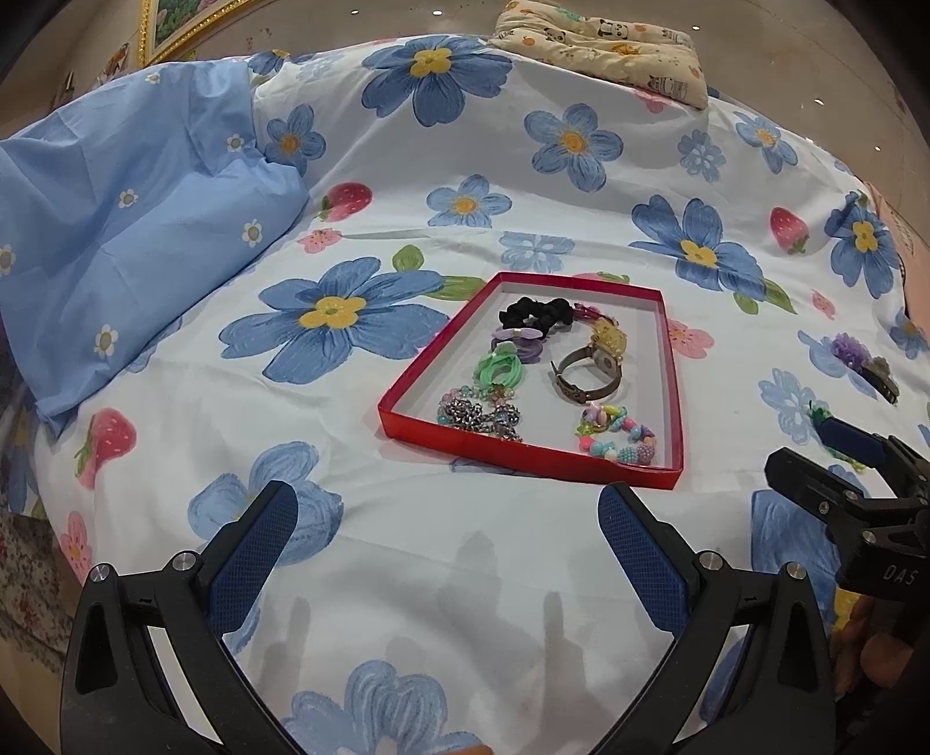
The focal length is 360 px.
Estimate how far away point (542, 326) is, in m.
0.345
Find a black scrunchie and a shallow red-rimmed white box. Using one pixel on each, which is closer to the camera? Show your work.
Black scrunchie: pixel (524, 313), depth ≈ 36.9 cm
Shallow red-rimmed white box: pixel (547, 452), depth ≈ 20.4 cm
Comparison: 20.4 < 36.9
Closer to the camera: shallow red-rimmed white box
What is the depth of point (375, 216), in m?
0.594
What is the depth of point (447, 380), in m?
0.308
